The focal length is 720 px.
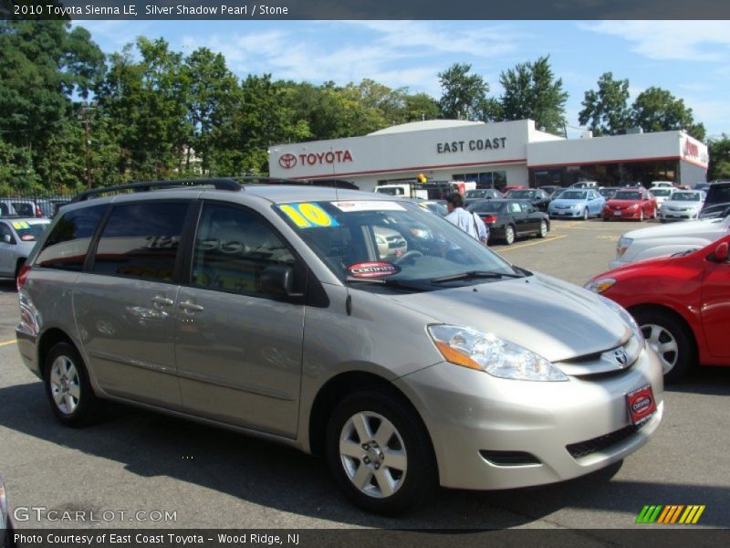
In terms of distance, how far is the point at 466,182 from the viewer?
49.1 metres

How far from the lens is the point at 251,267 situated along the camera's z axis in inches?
177

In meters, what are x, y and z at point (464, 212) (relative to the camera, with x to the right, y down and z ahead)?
(1.42, -0.88, 10.27)

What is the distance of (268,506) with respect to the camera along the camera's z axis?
4.09m

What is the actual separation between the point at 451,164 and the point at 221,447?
158 feet

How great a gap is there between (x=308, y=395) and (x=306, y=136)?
6385 cm

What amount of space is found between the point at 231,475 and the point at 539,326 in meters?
2.18

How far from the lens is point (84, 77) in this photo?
194 feet

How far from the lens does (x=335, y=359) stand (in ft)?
12.8

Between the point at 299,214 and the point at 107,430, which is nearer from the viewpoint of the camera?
the point at 299,214

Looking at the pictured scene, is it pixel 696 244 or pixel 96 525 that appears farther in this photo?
pixel 696 244

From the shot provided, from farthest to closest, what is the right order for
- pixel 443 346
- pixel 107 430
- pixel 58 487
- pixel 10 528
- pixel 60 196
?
pixel 60 196 > pixel 107 430 > pixel 58 487 > pixel 443 346 > pixel 10 528

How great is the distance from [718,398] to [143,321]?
4.56 meters

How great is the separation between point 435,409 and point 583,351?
88 cm

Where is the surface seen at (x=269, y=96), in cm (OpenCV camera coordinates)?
(-792, -1474, 5950)

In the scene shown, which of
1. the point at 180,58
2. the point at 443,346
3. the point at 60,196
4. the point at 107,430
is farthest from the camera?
the point at 180,58

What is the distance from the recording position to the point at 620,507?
3885 mm

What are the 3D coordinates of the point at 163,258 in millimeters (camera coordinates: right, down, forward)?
(-1391, -104, 4953)

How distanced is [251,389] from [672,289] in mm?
3863

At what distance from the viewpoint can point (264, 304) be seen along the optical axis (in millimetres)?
4293

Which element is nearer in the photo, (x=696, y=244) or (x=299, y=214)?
(x=299, y=214)

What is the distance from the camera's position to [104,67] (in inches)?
2459

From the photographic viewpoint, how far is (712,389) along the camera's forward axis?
6129 millimetres
